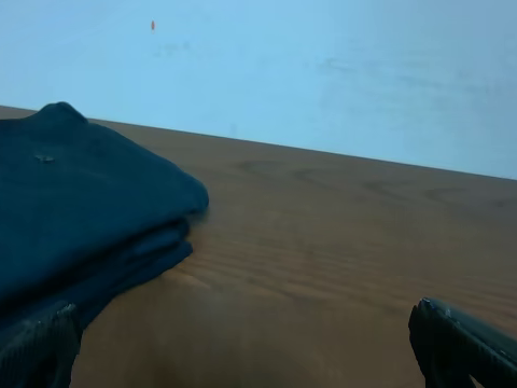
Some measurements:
Input: How far laterally do the gripper fingers have to travel to be aligned with the navy cloth seen at (44, 206), in cm?
Output: 15.3 cm left
Input: Moving forward 8 cm along where it's aimed, does the hand stay short of the navy cloth seen at (44, 206)?
Output: Yes
